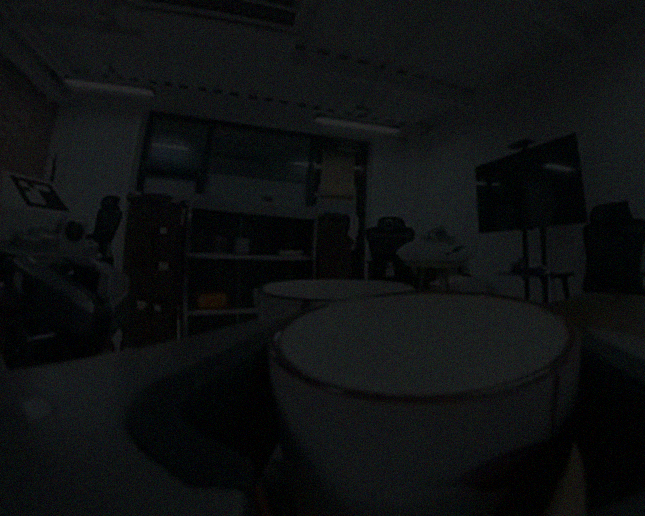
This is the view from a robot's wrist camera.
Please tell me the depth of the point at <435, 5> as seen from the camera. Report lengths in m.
2.05 metres
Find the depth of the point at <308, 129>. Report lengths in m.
4.81 metres
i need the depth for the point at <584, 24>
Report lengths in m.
1.66 metres
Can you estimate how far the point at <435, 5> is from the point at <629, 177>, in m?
2.24 metres
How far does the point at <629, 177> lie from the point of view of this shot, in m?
1.59 metres
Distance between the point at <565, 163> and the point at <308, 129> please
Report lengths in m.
3.88 metres
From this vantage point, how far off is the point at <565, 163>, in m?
1.81 metres
